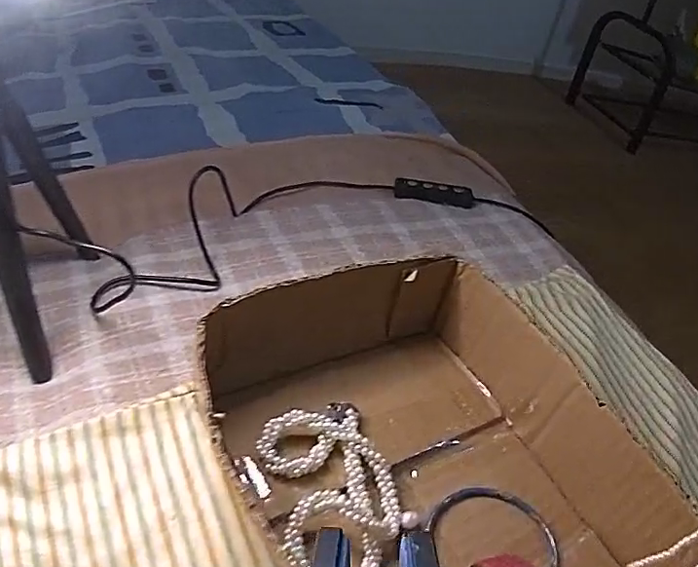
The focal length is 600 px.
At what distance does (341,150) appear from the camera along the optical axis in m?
0.57

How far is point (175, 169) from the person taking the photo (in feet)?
1.63

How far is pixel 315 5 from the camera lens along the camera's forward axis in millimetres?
1615

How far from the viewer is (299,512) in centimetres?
25.8

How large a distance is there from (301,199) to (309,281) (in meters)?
0.19

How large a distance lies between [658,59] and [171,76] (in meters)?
1.72

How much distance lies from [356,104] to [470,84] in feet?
4.15

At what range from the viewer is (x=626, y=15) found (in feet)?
5.25

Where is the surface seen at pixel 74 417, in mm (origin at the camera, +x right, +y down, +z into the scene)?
(-149, 67, 296)

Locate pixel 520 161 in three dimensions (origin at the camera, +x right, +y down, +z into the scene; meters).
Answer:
(0.423, -0.318, 1.454)

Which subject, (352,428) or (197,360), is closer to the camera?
(197,360)

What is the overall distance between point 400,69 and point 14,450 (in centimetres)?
173.9

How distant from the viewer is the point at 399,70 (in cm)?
179.7

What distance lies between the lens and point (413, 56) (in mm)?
1863

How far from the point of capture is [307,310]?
1.043 ft

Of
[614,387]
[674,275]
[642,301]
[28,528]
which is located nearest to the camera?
[28,528]

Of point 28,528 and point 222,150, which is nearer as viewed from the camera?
point 28,528

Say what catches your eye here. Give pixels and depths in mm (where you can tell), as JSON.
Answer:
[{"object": "thin metal bangle", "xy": [495, 527]}, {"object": "brown cardboard box", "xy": [573, 376], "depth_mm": 295}]
